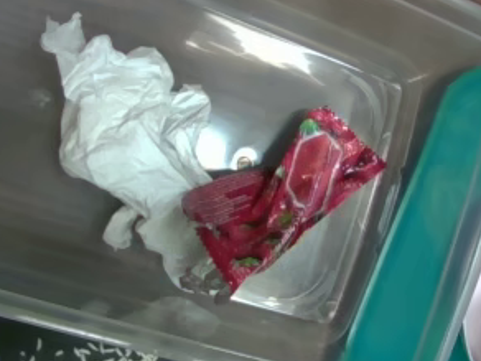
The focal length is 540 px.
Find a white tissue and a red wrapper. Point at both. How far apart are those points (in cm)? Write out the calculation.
White tissue: at (130, 126), depth ≈ 26.2 cm
Red wrapper: at (259, 206), depth ≈ 29.4 cm
Offset in the image plane ≈ 7.5 cm
Depth offset = 29.4 − 26.2 = 3.2 cm
Distance = √(offset in the image plane² + depth offset²) = √(7.5² + 3.2²) = 8.2 cm
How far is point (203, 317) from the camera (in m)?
0.31
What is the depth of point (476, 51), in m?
0.26
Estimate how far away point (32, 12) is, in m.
0.30
